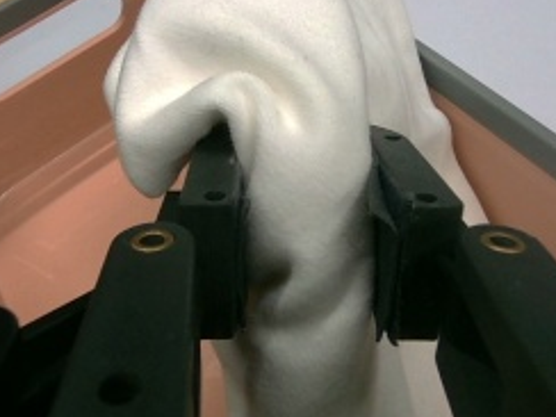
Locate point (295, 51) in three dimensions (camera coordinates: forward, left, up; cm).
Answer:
(8.4, -0.3, 2.7)

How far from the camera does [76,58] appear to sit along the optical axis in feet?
0.795

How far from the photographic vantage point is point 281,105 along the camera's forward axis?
0.086 m

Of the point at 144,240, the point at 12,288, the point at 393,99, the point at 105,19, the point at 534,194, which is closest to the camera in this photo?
the point at 144,240

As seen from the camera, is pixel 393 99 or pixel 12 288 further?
pixel 12 288

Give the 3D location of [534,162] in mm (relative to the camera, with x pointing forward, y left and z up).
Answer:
(151, -78, 14)

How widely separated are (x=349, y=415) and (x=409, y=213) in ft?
0.159

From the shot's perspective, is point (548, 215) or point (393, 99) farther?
point (548, 215)

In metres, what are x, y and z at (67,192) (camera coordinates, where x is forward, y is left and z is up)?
(0.263, 0.114, 0.009)

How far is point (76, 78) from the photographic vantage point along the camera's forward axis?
249 mm

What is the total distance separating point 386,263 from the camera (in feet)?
0.284

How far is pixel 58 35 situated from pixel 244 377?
0.308 metres

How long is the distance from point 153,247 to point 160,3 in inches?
1.80

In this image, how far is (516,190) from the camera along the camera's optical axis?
6.44 inches

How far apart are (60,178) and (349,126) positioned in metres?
0.223

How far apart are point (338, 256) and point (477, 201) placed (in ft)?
0.358

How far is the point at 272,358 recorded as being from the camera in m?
0.097

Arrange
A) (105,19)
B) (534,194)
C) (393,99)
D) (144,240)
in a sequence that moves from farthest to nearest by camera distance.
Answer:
(105,19)
(534,194)
(393,99)
(144,240)

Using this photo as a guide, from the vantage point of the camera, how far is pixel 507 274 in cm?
6.8

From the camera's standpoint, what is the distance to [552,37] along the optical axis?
276 mm

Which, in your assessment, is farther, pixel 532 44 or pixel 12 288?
pixel 532 44

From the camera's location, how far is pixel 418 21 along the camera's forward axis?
0.293 metres

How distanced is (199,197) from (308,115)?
0.023 metres
